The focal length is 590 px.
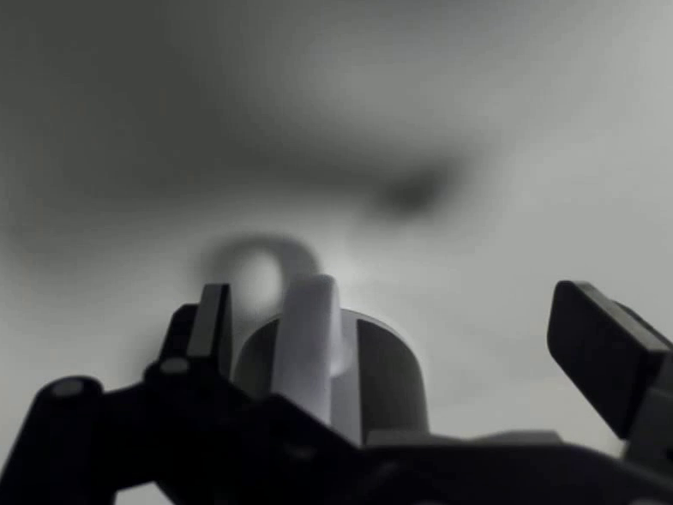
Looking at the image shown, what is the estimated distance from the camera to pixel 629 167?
0.211 metres

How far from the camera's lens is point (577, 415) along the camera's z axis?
0.288 metres

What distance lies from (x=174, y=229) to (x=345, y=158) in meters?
0.077

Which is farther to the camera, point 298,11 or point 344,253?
point 344,253

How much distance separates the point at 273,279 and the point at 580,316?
12.7 centimetres

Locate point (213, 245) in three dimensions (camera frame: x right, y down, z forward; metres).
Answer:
(-0.052, -0.003, 0.240)

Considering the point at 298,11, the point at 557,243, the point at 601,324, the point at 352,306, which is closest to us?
the point at 601,324

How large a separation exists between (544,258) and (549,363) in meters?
0.058

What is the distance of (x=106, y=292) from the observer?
0.850ft

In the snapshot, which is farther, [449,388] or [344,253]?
[449,388]

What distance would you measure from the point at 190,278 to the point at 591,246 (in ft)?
0.525

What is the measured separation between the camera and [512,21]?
184mm

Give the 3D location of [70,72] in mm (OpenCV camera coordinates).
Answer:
(-94, -64, 197)

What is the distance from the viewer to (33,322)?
27.3cm

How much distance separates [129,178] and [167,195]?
1.6 cm

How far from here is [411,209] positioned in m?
0.226

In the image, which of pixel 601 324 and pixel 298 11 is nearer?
pixel 601 324

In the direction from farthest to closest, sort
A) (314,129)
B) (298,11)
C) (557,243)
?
(557,243) → (314,129) → (298,11)

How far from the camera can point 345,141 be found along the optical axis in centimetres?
21.0

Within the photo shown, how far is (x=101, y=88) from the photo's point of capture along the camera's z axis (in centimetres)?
20.1

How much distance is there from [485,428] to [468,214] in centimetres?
12.5

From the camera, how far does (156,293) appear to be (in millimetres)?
258

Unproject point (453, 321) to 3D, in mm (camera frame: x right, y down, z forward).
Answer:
(49, 29, 258)
